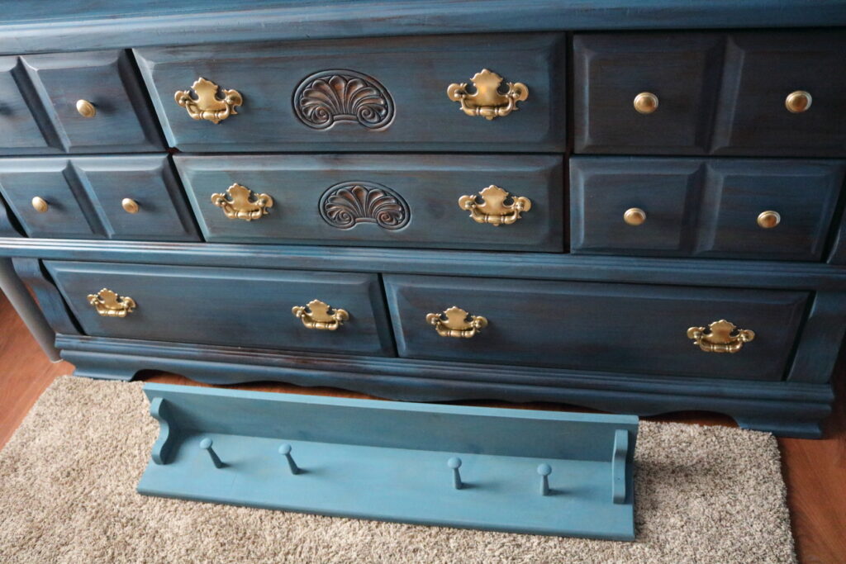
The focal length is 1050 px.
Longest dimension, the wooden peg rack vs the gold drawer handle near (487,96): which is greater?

wooden peg rack

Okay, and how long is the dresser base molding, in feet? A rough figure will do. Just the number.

5

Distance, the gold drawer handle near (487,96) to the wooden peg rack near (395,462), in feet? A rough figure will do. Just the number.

2

